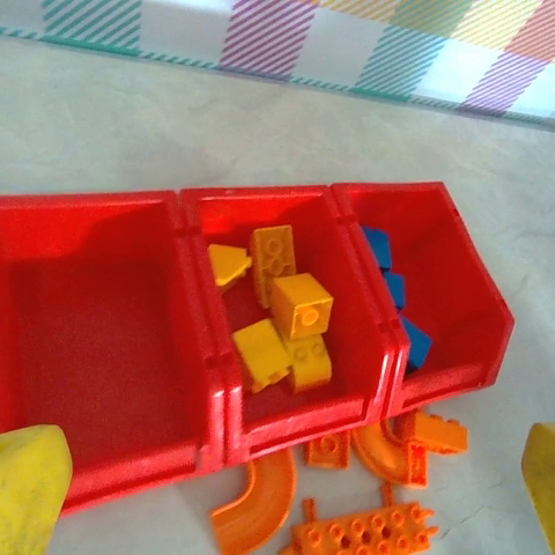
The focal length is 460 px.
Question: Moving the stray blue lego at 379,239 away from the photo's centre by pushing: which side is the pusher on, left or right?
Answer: left

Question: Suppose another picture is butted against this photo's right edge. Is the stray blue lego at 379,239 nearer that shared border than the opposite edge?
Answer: yes

